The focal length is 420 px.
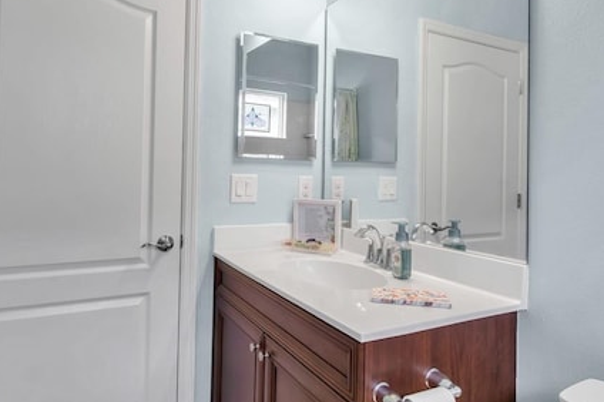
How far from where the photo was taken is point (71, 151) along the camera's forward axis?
1.48 meters

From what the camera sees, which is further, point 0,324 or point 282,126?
point 282,126

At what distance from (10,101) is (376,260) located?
4.61ft

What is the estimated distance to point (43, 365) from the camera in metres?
1.50

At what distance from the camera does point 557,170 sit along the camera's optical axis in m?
1.11

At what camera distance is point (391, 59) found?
1.65m

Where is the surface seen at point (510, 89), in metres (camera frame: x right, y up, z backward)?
(0.59, 0.32, -1.20)

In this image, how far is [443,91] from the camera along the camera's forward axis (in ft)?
4.69

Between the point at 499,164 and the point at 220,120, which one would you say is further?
the point at 220,120

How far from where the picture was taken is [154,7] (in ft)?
5.17

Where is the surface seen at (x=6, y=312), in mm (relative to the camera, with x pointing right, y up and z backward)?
(-1018, -382, -1436)

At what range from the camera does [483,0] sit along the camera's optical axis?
1.26m

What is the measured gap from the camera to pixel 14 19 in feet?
4.45

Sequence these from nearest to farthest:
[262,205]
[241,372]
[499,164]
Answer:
[499,164] → [241,372] → [262,205]

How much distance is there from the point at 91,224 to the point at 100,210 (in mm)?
59

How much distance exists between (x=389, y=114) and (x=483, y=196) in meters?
0.55

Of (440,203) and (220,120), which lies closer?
(440,203)

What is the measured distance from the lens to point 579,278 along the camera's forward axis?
1.08 metres

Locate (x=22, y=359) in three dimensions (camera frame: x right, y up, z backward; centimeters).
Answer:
(-97, -55, -147)

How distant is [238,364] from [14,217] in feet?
3.10

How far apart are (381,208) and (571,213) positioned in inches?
29.6

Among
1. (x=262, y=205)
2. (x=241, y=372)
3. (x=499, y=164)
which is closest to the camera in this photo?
(x=499, y=164)

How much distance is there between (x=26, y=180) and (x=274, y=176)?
960 millimetres
